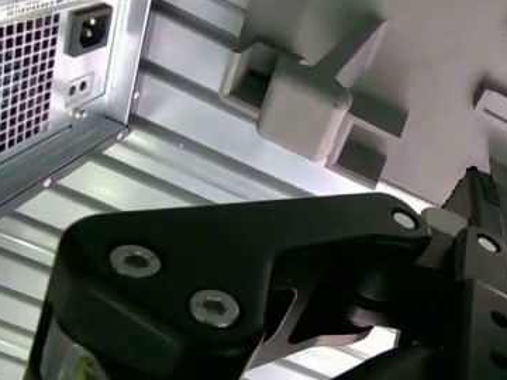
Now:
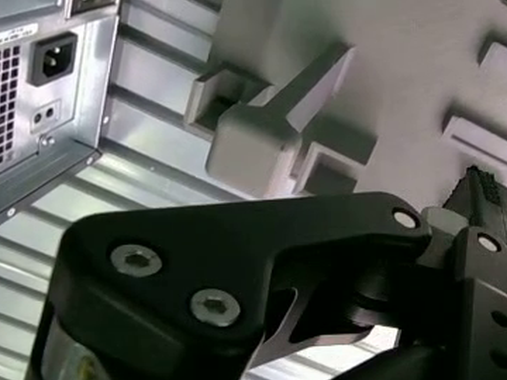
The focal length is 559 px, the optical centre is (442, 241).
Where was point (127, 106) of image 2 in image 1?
[158, 82]
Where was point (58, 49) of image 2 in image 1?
[94, 21]
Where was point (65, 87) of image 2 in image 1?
[98, 61]
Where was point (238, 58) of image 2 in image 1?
[272, 31]
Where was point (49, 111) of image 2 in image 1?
[83, 84]
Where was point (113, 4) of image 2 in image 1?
out of view
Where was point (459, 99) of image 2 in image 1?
[492, 72]
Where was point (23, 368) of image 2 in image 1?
hidden
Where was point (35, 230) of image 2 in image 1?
[60, 208]
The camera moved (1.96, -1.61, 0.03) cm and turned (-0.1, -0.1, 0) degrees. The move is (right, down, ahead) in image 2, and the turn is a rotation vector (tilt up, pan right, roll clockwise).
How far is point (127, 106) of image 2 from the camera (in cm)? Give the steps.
In image 1: (158, 82)
Lens distortion: small
Corrected for the turn = (158, 82) rotated by (0.1, 0.1, 0) degrees = (159, 81)
Disparity in x = 159 - 127 = 32 px
Pixels from centre = 159 - 442 = -283 px
Depth = (focal length * move right - pixels from centre * move ahead) / disparity = (559 * 1.96 - (-283) * 0.03) / 32 = (1095.64 - (-8.49)) / 32 = 1104.13 / 32 = 34.5 cm
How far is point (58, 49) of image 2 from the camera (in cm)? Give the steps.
In image 1: (94, 21)
Lens distortion: too large to triangulate
Estimated depth: about 30.1 cm
